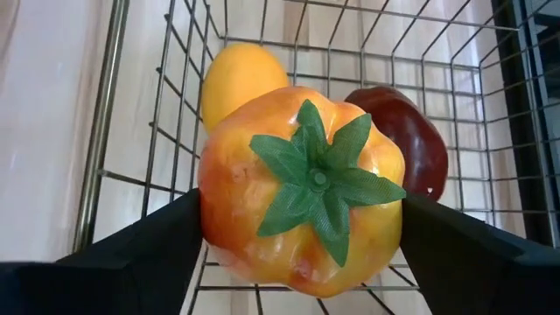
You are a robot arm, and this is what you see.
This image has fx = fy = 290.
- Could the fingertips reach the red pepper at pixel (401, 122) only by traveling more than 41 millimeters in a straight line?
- Yep
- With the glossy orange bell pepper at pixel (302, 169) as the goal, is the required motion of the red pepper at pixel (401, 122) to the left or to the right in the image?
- Left
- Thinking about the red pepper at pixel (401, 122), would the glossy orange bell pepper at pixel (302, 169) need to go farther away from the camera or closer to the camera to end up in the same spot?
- Farther
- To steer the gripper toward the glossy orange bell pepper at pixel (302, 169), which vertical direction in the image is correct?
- Up
